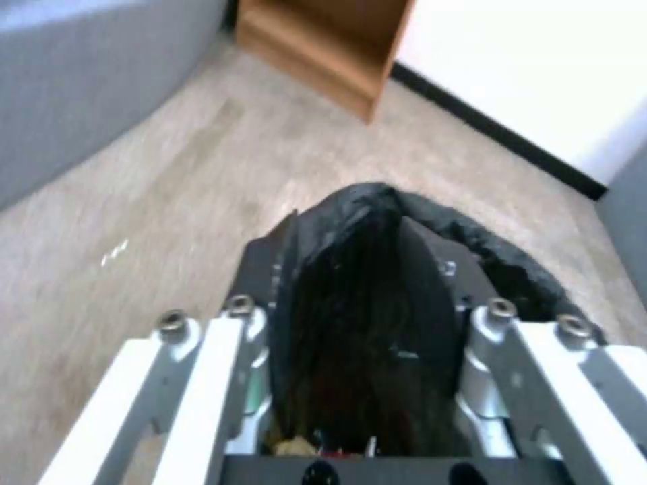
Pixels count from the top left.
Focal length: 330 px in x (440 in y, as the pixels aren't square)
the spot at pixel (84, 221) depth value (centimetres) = 43.9
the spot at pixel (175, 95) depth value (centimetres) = 64.6
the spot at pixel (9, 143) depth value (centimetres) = 38.0
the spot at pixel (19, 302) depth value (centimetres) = 36.1
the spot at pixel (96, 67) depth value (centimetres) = 44.5
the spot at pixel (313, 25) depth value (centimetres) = 93.0
